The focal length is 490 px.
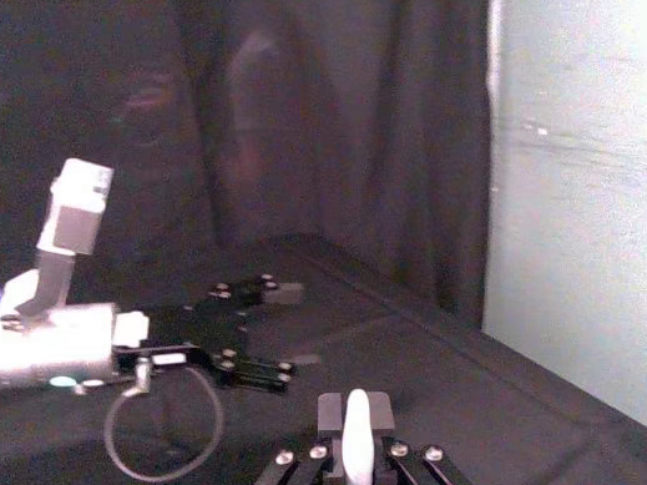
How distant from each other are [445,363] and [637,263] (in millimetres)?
378

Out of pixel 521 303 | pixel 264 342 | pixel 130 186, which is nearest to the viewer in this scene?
pixel 264 342

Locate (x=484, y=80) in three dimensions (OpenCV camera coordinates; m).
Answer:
(0.269, -0.271, 0.810)

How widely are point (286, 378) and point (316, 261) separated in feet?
1.462

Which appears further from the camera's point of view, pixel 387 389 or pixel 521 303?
pixel 521 303

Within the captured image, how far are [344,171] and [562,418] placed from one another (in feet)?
1.792

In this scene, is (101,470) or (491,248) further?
(491,248)

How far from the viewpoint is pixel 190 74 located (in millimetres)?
740

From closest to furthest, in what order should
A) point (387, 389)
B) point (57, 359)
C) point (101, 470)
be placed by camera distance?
point (57, 359), point (101, 470), point (387, 389)

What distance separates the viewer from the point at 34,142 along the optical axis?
2.268 feet

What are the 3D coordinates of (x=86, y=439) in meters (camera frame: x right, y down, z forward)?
(-0.216, 0.179, 0.449)

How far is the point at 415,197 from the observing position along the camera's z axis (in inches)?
35.36

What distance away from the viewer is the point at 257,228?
0.884 m

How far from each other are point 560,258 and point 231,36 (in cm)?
63.7

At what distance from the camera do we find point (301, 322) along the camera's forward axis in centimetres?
61.9

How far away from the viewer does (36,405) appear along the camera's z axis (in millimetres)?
493

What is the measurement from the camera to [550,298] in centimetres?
84.3

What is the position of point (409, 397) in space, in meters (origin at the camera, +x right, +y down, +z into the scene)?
(0.083, 0.149, 0.480)

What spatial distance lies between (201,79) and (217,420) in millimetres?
530

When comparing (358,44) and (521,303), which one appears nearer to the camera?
(358,44)

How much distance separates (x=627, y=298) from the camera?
28.62 inches

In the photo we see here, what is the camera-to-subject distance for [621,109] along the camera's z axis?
26.22 inches

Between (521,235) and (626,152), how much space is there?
0.229 metres
